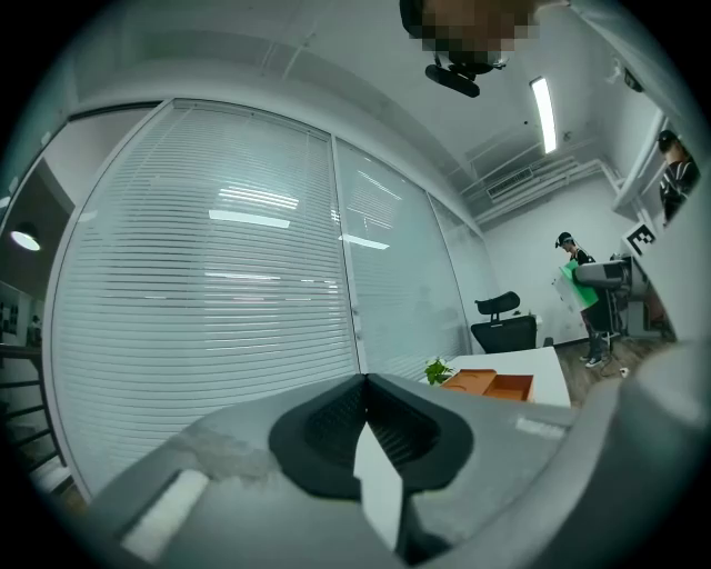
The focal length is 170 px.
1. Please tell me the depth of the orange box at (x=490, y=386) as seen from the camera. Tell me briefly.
That's 37.3 cm.
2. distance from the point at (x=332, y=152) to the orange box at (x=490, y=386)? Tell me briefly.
approx 132.6 cm
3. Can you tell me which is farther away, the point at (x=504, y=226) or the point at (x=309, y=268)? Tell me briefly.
The point at (x=504, y=226), it's more distant.
